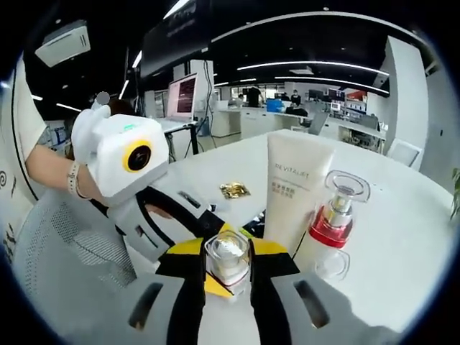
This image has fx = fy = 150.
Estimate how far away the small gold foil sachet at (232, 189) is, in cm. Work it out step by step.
Actual size ~ 6.3 cm
Endpoints: (222, 192), (245, 187)
Size in pixels = sqrt((245 - 222)**2 + (192 - 187)**2) = 24 px
Depth = focal length * actual size / size in pixels = 150 * 6.3 / 24 = 39.4 cm
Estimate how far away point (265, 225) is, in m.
0.161
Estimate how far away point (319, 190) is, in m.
0.104
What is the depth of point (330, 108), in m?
3.608
